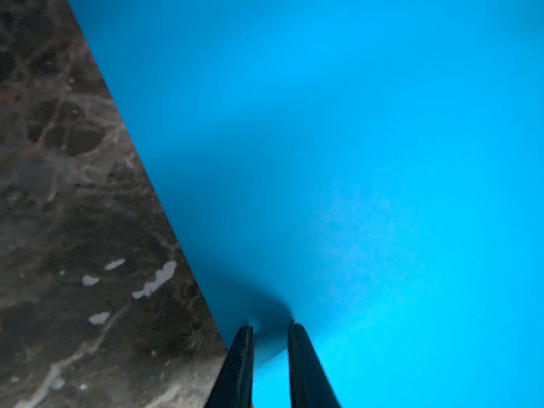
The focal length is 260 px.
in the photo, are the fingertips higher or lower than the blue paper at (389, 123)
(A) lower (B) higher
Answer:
(A)
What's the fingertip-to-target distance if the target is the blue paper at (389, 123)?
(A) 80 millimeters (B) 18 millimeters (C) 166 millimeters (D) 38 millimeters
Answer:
(A)
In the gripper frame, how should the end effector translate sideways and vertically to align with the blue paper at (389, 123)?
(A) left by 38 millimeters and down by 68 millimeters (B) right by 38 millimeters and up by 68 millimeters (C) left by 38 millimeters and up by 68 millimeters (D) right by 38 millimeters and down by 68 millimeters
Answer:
(B)
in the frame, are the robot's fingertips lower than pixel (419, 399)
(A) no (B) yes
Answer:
(A)
